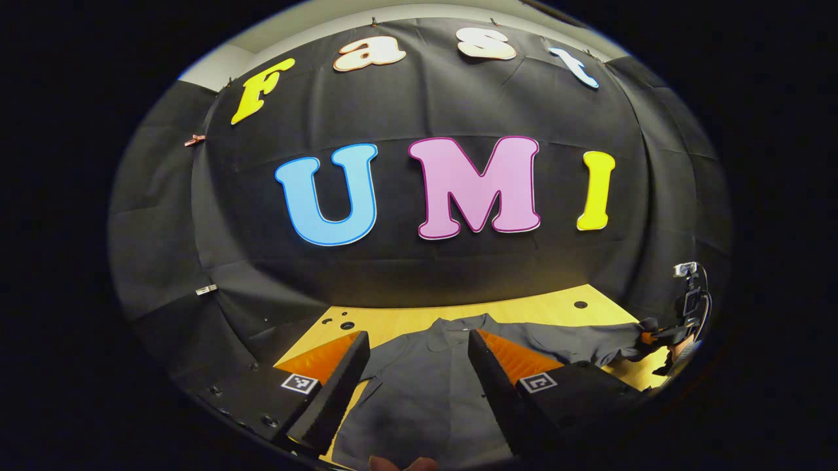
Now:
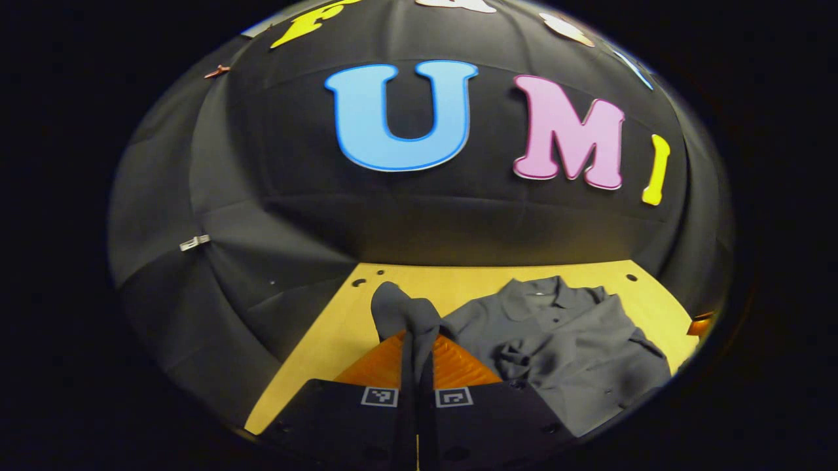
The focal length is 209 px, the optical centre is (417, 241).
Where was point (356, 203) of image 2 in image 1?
[314, 264]
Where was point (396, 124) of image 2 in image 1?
[326, 209]
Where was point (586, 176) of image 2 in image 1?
[494, 225]
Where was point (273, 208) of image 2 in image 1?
[261, 267]
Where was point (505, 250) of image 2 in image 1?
[436, 293]
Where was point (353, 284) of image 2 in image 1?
[323, 322]
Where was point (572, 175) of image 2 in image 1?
[477, 228]
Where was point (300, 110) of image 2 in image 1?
[266, 198]
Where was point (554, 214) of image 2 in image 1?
[471, 261]
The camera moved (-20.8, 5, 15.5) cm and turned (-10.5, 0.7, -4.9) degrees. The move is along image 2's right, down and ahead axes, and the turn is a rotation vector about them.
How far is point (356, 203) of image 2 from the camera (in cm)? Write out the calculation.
In image 1: (314, 264)
Lens distortion: too large to triangulate
Depth ≈ 49.4 cm
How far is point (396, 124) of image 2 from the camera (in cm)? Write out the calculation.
In image 1: (326, 209)
Lens distortion: too large to triangulate
Depth ≈ 36.2 cm
